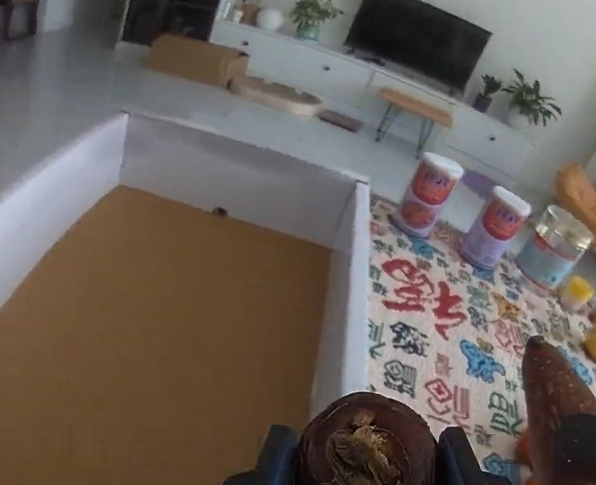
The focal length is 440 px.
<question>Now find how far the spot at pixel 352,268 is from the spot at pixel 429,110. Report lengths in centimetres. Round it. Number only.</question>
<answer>251</answer>
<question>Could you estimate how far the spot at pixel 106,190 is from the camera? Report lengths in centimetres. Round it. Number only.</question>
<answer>50</answer>
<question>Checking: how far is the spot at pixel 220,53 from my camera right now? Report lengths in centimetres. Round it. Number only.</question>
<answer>263</answer>
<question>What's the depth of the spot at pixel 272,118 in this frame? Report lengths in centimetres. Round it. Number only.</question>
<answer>250</answer>
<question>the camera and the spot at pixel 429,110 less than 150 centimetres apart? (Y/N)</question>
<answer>N</answer>
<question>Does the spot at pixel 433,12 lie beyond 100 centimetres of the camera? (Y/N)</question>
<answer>Y</answer>
